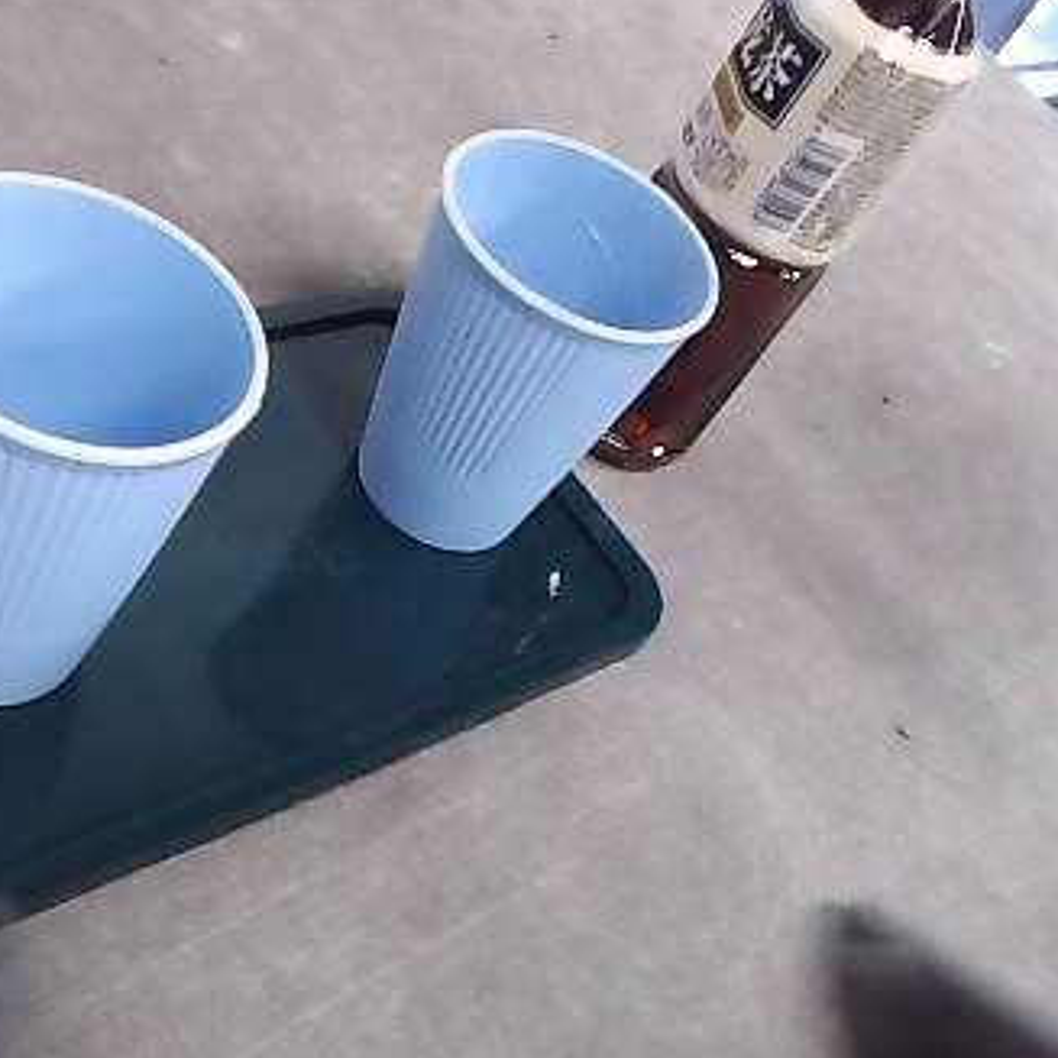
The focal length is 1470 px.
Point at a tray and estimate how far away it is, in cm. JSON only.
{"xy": [296, 648], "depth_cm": 41.2}
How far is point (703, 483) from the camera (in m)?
0.544
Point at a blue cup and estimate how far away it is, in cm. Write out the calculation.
Pixel: (63, 373)
Edges: (58, 682), (67, 181)
Size in the image = √((67 - 58)² + (682 - 181)²) = 501 px
Actual size ≈ 11.7 cm
Depth = focal length · actual size / size in the image = 1470 · 11.7 / 501 = 34.3 cm
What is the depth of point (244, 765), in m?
0.381
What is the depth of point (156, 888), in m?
0.355
